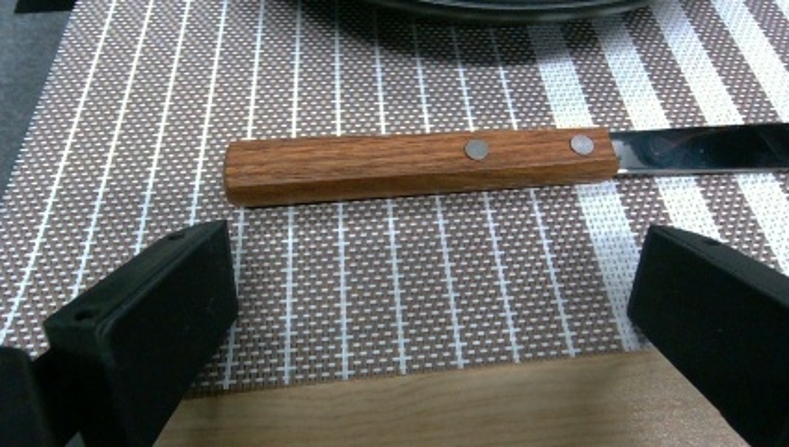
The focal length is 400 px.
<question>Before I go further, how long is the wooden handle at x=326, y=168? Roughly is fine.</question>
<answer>about 0.10 m</answer>
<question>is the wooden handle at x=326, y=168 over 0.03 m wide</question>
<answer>nope</answer>
